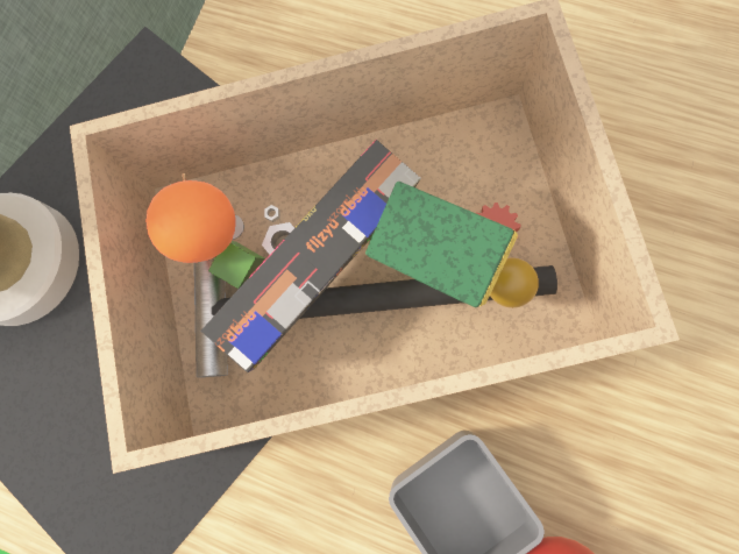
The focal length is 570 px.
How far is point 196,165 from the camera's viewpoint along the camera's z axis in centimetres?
51.7

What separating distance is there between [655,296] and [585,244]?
93mm

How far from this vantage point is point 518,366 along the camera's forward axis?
36.8 cm

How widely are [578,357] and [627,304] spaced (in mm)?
68

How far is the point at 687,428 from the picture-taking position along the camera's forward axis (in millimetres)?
466

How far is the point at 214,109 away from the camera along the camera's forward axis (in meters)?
0.44

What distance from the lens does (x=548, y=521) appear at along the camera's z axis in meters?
0.46

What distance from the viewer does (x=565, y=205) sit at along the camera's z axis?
0.48 meters

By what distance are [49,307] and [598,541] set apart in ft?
1.70

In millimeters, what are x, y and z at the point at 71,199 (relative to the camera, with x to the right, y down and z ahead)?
(-293, -76, 551)

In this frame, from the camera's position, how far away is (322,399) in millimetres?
490

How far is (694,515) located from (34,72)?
989mm

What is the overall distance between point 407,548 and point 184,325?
0.894 ft

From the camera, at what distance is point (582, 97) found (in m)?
0.40

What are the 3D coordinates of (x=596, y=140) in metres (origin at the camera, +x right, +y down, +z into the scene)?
(0.157, -0.095, 0.394)

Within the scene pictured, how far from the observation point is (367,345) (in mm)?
496

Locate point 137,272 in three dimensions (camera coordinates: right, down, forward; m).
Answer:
(-0.190, -0.003, 0.461)

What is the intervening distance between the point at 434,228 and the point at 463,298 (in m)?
0.05
